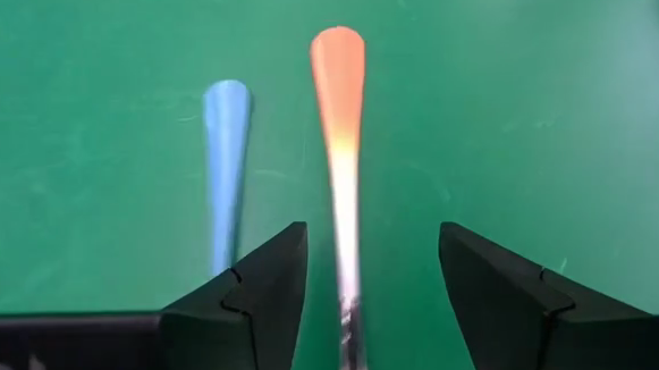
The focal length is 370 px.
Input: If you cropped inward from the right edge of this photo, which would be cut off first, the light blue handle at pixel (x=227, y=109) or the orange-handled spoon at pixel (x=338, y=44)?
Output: the orange-handled spoon
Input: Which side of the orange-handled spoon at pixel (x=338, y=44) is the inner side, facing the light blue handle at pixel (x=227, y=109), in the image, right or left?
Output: left
